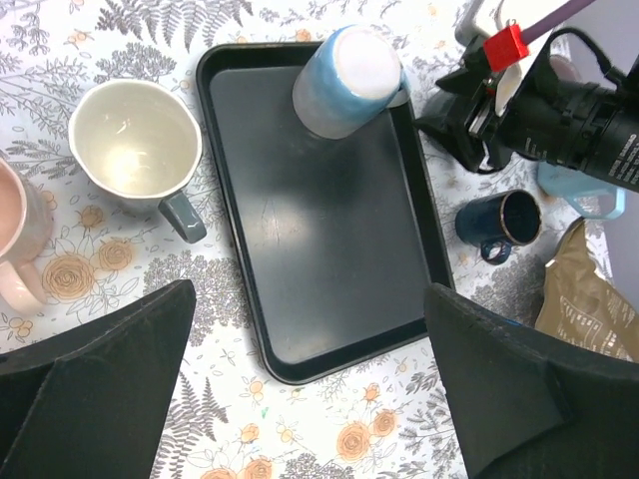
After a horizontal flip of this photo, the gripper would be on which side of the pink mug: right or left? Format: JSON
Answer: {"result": "left"}
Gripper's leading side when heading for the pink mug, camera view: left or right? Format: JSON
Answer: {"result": "left"}
